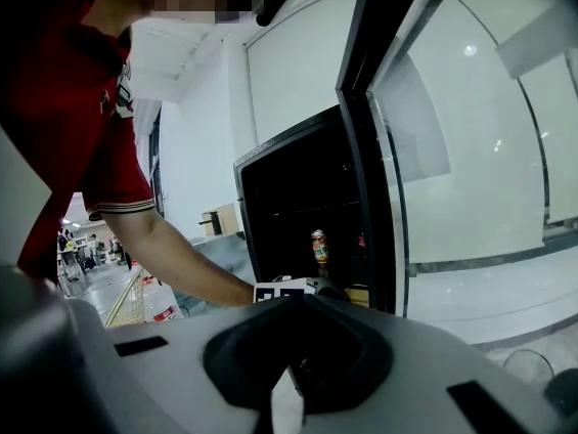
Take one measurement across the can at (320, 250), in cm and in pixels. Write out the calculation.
Real span ≈ 13.8 cm
Opposite edges: (318, 229), (322, 265)
Apparent span = √((322 - 318)² + (265 - 229)²) = 36 px
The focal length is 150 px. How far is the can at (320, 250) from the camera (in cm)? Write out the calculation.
Distance from the camera = focal length · real span / apparent span = 150 · 13.8 / 36 = 57.5 cm
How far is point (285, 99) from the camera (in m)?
0.954
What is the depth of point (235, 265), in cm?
91.1
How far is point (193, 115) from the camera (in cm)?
131.3
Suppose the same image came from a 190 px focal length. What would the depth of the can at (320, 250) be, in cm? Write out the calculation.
Distance from the camera = focal length · real span / apparent span = 190 · 13.8 / 36 = 72.8 cm
